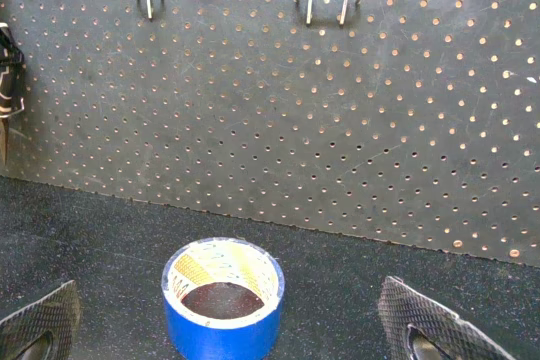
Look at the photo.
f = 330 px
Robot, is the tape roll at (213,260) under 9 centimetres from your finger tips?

No.

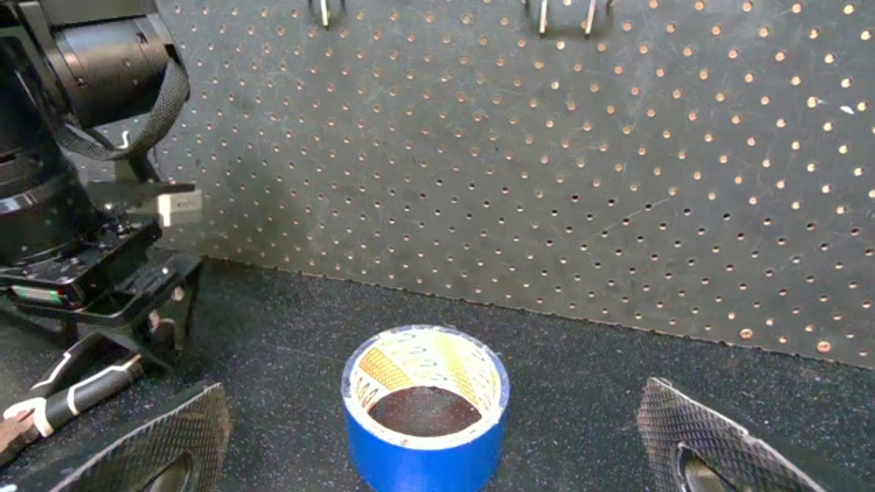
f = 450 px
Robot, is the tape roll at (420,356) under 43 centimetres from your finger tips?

Yes.

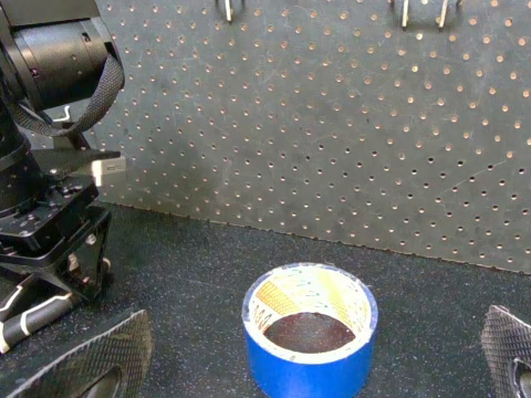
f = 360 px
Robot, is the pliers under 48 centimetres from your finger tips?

Yes.

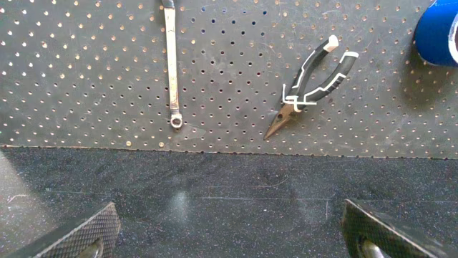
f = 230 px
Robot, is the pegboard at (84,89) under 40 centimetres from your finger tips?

Yes.

